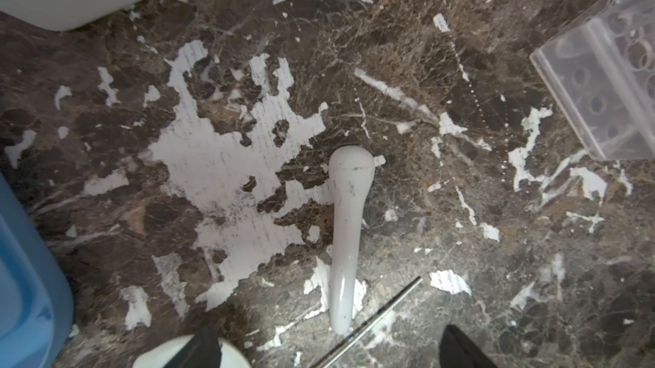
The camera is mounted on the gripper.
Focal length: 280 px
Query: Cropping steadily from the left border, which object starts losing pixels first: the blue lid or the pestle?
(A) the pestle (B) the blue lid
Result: B
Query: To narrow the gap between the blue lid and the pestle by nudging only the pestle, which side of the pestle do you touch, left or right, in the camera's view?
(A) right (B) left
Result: A
